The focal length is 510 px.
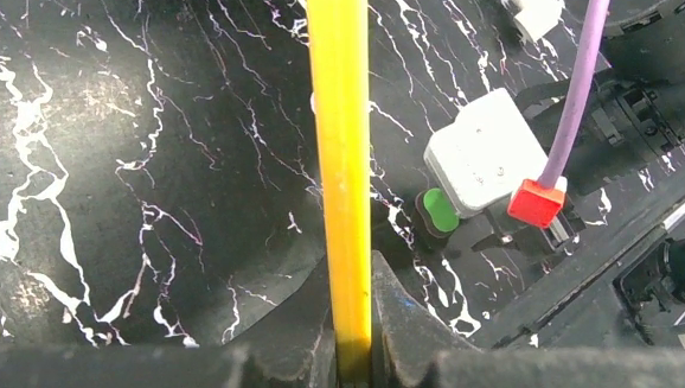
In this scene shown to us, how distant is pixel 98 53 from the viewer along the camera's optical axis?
320 millimetres

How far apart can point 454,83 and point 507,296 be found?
0.636 feet

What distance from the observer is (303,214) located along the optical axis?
35.0cm

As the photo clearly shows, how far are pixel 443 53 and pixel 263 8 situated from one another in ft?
0.569

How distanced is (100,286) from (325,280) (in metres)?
0.211

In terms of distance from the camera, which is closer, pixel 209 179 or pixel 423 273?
pixel 209 179

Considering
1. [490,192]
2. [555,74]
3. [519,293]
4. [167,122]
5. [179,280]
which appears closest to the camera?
[490,192]

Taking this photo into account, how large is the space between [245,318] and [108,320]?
0.246ft

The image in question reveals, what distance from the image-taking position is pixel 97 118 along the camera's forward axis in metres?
0.308

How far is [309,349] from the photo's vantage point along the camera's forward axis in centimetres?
7.7

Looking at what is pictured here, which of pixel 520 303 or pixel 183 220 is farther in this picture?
pixel 520 303

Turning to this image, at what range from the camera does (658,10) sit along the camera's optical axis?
0.667ft

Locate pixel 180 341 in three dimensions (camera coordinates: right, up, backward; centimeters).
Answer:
(-9.0, -8.2, -28.8)

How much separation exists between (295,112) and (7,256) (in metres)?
0.198

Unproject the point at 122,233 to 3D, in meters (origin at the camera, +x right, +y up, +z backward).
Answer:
(-0.124, -0.022, -0.293)

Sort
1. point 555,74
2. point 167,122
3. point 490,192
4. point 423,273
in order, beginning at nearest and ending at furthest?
point 490,192 < point 167,122 < point 423,273 < point 555,74

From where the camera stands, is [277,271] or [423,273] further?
[423,273]

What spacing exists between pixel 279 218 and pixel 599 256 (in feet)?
1.076

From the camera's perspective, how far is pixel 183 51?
0.348 metres

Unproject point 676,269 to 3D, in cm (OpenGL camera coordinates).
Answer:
(33.5, -7.6, -49.8)

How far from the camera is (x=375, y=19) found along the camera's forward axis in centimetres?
44.4

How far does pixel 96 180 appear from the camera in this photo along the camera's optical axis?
0.970 feet

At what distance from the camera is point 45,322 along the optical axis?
10.33 inches
